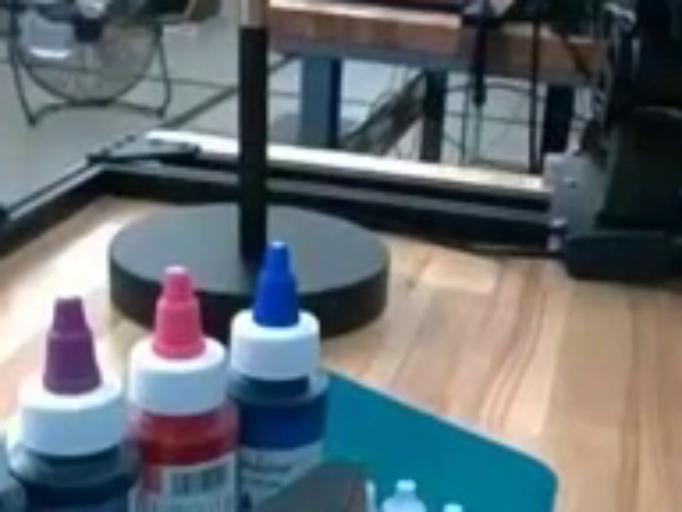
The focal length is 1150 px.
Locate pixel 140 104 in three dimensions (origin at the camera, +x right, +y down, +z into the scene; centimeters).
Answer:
(-72.1, -55.3, 444.8)

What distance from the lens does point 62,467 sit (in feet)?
1.03

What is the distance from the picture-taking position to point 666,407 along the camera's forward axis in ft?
1.76

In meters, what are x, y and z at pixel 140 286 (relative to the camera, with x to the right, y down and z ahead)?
(-0.098, 0.016, 0.601)

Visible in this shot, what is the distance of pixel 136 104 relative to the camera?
4.45 meters

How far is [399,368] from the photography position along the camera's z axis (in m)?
0.57

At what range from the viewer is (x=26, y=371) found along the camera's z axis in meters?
0.55

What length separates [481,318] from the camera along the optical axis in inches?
25.15

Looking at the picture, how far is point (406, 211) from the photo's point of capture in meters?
0.77

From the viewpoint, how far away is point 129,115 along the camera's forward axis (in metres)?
4.34

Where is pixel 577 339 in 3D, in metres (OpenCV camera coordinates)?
(0.130, 0.046, 0.617)

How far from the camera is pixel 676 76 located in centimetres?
68.0

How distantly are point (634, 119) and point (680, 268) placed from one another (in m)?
0.10
